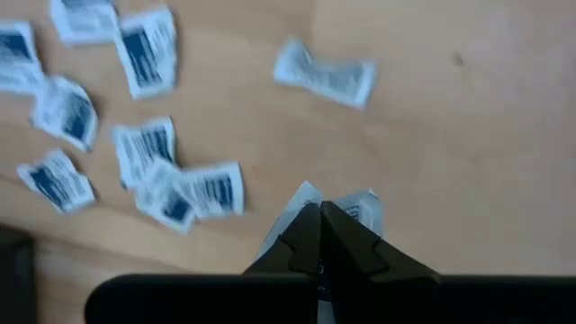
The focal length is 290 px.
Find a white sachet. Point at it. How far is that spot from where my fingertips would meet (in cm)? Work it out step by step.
Where the fingertips would meet: at (317, 213), depth: about 10.9 cm
White sachet: at (50, 176), depth: about 23.3 cm
Ahead = object depth - fingertip depth = 23.3 - 10.9 = 12.4 cm
Right of the fingertips: about -20.2 cm
Down from the fingertips: about -0.8 cm
Total distance = sqrt(ahead^2 + right^2 + down^2) = sqrt(12.4^2 + (-20.2)^2 + (-0.8)^2) = 23.7 cm
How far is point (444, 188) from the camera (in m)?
0.195
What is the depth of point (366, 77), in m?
0.183
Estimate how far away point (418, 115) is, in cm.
18.5
